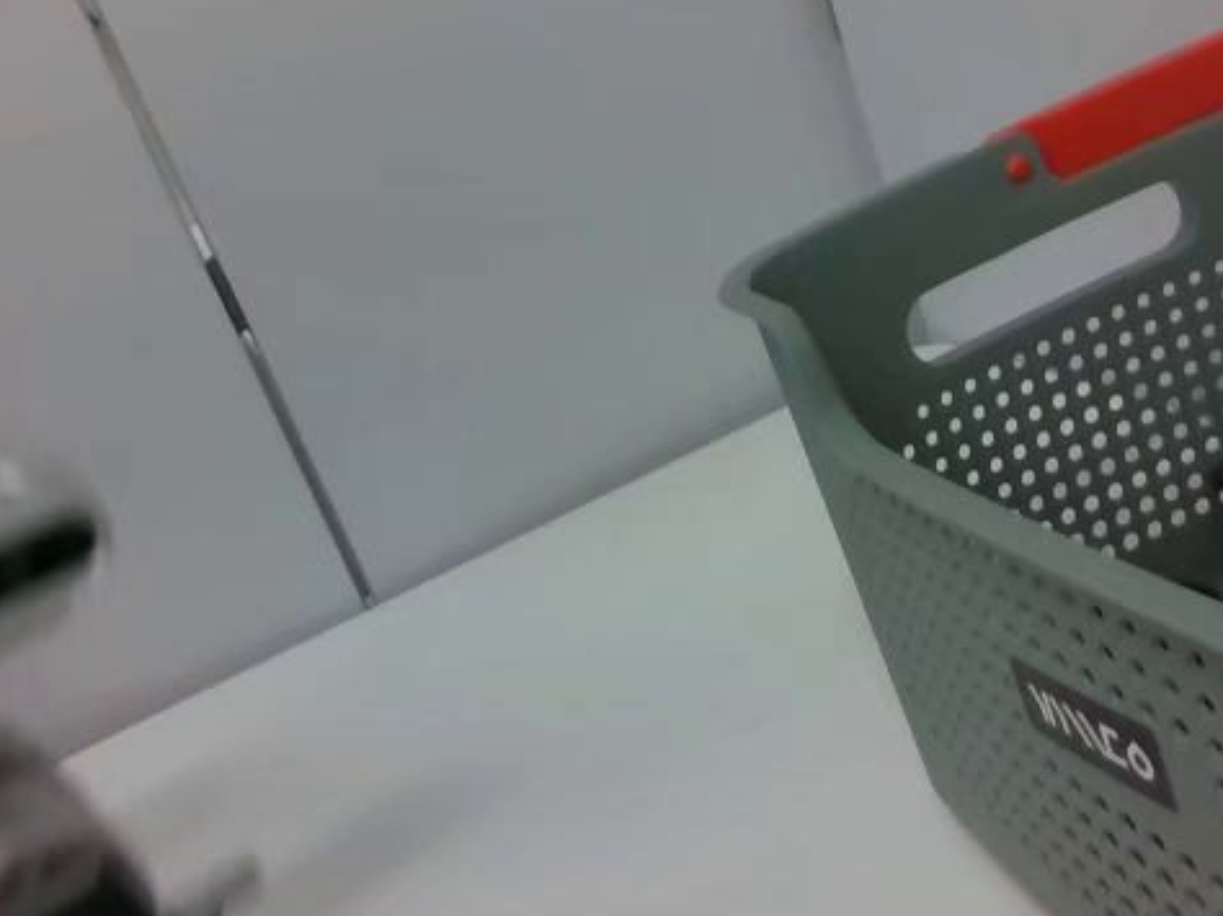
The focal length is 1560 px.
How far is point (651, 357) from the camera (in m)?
0.889
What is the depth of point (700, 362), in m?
0.898
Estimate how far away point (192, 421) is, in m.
0.825
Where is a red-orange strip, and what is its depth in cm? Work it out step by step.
Pixel: (1193, 78)
Endpoints: (1174, 52), (1199, 117)
Size in pixels = sqrt((1199 - 1174)^2 + (117 - 52)^2) = 70 px
Actual size: about 2.4 cm
Distance = focal length * actual size / size in pixels = 1560 * 2.4 / 70 = 53.5 cm
